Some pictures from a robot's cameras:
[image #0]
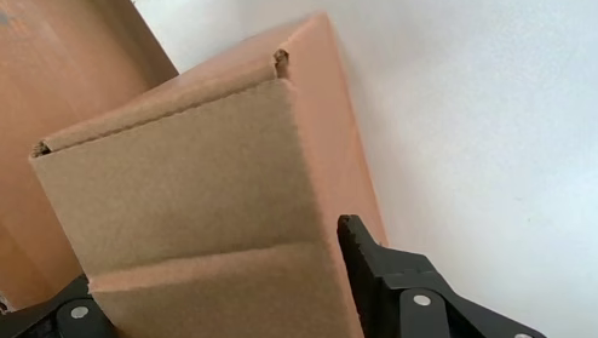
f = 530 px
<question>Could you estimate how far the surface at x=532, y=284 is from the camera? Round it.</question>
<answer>From the viewpoint of this photo, the surface at x=532, y=284 is 37 centimeters away.</answer>
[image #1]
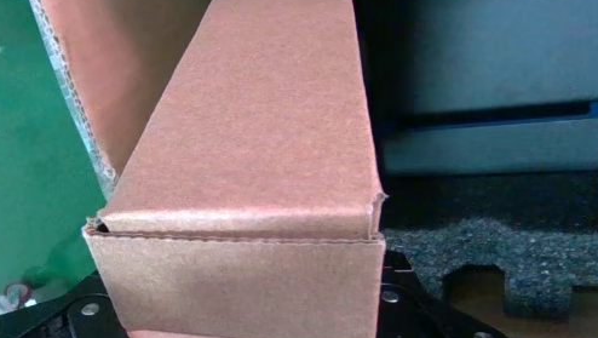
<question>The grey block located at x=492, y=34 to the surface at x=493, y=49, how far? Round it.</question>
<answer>Measured in 3D, the distance from the grey block located at x=492, y=34 to the surface at x=493, y=49 is 1 centimeter.</answer>
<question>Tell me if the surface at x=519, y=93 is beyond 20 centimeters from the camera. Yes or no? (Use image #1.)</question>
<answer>yes</answer>
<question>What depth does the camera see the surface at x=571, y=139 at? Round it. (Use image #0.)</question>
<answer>The surface at x=571, y=139 is at a depth of 33 centimeters.</answer>
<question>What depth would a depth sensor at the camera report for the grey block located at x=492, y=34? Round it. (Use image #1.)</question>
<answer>In camera coordinates, the grey block located at x=492, y=34 has a depth of 45 centimeters.</answer>
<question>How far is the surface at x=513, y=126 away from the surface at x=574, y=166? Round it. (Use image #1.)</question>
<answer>The surface at x=513, y=126 and the surface at x=574, y=166 sit about 5 centimeters from each other.</answer>
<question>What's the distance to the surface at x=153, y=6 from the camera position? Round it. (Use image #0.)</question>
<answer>In camera coordinates, the surface at x=153, y=6 has a depth of 29 centimeters.</answer>
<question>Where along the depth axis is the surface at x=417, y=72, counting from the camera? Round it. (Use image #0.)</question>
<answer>Along the camera's viewing axis, the surface at x=417, y=72 is 32 centimeters out.</answer>
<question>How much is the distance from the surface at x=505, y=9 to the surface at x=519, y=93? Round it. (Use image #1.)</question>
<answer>Measured point to point, the surface at x=505, y=9 and the surface at x=519, y=93 are 7 centimeters apart.</answer>
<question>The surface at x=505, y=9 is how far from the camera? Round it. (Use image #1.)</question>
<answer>Relative to the camera, the surface at x=505, y=9 sits at a depth of 44 centimeters.</answer>
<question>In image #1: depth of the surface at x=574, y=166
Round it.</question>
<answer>The surface at x=574, y=166 sits 45 centimeters from the camera.</answer>
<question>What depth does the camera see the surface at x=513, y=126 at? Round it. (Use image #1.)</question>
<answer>The distance between the lens and the surface at x=513, y=126 is 46 centimeters.</answer>
